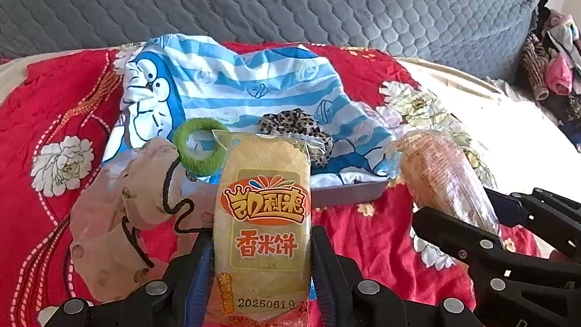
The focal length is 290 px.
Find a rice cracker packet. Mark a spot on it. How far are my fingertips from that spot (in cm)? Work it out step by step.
Where the fingertips would meet: at (265, 233), depth ~ 13.1 cm
Rice cracker packet: at (263, 199), depth ~ 11.2 cm
Ahead = object depth - fingertip depth = 11.2 - 13.1 = -1.9 cm
Right of the fingertips ~ -0.1 cm
Down from the fingertips ~ -1.8 cm
Distance = sqrt(ahead**2 + right**2 + down**2) = sqrt((-1.9)**2 + (-0.1)**2 + (-1.8)**2) = 2.6 cm
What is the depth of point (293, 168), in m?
0.120
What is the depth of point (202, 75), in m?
0.391
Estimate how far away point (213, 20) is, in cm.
58.1
